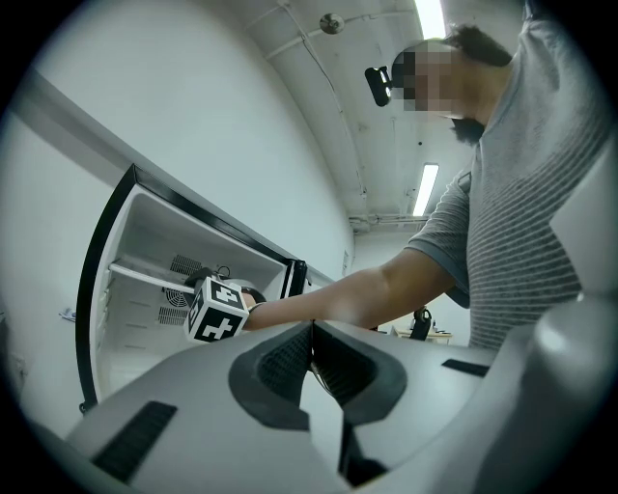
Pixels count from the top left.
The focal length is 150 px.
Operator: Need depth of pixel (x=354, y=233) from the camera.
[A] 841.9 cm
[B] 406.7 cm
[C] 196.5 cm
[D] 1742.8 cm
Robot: B
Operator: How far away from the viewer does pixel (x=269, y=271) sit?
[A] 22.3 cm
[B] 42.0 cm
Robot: B
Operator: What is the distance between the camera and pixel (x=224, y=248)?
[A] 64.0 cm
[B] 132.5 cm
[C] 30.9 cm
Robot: C
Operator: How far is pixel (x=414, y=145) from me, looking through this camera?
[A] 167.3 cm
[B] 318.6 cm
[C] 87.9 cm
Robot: A
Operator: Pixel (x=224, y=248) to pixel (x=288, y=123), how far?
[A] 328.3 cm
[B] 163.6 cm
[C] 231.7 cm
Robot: B
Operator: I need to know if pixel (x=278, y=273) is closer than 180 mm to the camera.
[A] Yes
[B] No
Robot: B
